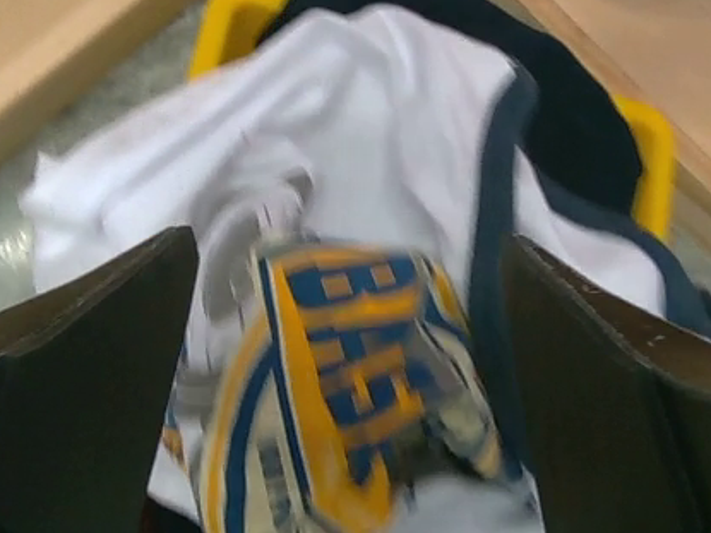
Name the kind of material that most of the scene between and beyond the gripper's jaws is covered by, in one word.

Fabric

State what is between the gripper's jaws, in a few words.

White cloth with a blue-and-yellow print

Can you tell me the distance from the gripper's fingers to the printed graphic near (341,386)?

The straight-line distance between the gripper tips and the printed graphic near (341,386) is 5.2 cm.

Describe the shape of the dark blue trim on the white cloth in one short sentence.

It is a long, narrow strip.

